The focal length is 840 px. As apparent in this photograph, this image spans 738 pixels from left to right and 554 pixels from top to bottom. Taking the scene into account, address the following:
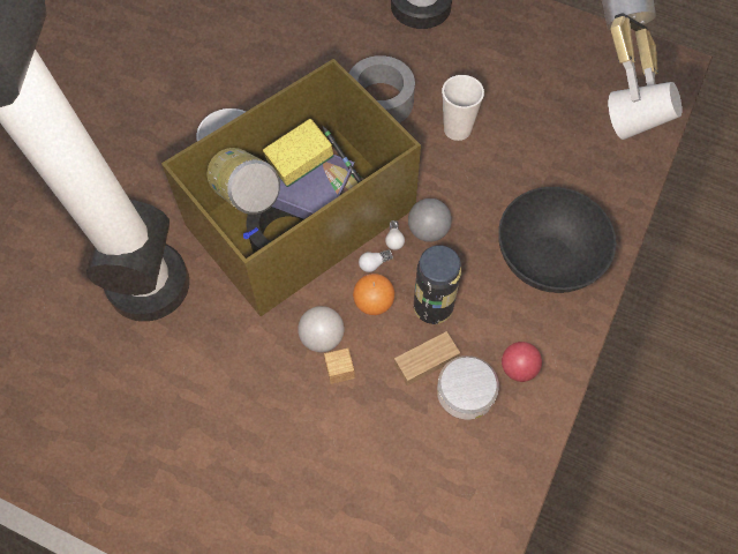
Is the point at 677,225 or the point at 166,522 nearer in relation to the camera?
the point at 166,522

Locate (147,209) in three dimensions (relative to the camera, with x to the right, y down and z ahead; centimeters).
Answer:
(-30.1, -9.2, 115.5)

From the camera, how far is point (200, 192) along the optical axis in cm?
127.3

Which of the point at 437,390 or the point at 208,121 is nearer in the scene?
the point at 437,390

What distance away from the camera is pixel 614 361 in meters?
2.19

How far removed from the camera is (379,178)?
1.18 m

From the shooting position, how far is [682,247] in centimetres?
233.8

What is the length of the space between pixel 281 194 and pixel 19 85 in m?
0.50

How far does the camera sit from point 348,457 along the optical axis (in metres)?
1.16

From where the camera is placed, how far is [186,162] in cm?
119.7

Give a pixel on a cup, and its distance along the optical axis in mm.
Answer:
(644, 110), 1136 mm

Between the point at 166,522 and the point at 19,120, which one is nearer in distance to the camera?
the point at 19,120

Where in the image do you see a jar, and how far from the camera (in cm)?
(436,284), 112.8 cm

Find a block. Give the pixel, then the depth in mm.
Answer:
[426, 358], 1197 mm

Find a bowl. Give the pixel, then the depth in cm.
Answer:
(556, 239), 130.5 cm

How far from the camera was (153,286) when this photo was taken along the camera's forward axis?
1.16 meters

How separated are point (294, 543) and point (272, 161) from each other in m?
0.53

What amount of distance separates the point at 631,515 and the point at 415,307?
43.14 inches

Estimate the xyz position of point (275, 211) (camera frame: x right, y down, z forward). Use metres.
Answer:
(-0.145, -0.100, 1.304)

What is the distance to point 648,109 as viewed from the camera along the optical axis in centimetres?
113.3

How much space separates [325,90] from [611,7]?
1.422 feet
